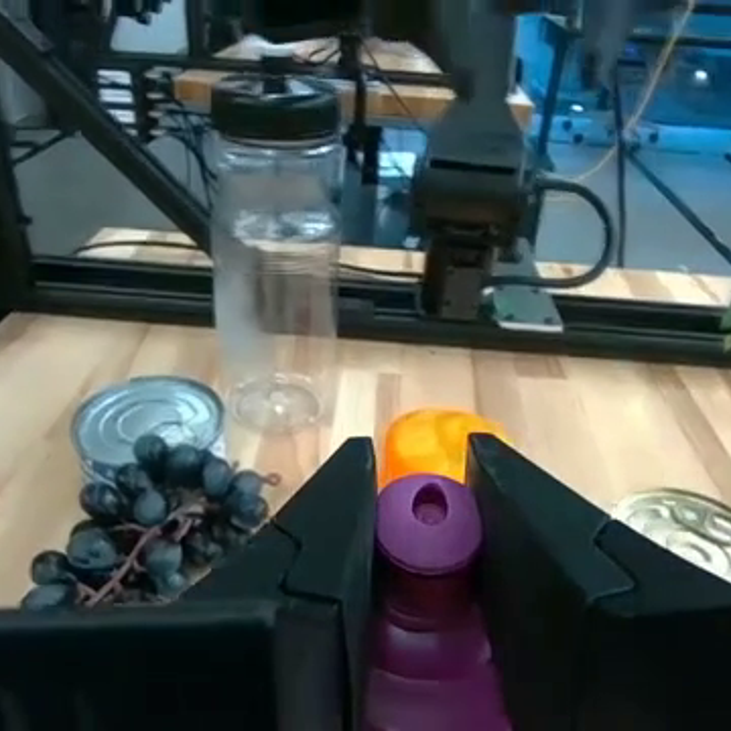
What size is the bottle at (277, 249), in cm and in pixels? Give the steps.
Physical size ≈ 21.9 cm
Edge pixels: (277, 68), (277, 431)
Apparent size = 431 − 68 = 363 px
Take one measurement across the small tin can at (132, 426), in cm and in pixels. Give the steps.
Physical size ≈ 8.1 cm
Edge pixels: (74, 439), (221, 408)
Apparent size = √((221 − 74)² + (439 − 408)²) = 150 px
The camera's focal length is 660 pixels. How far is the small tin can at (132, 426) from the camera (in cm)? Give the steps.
Depth = focal length × physical size ÷ apparent size = 660 × 8.1 ÷ 150 = 35.6 cm
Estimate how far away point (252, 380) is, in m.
0.426
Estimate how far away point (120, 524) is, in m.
0.311
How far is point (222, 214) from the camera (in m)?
0.368
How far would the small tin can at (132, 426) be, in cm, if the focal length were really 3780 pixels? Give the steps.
Depth = focal length × physical size ÷ apparent size = 3780 × 8.1 ÷ 150 = 204.1 cm
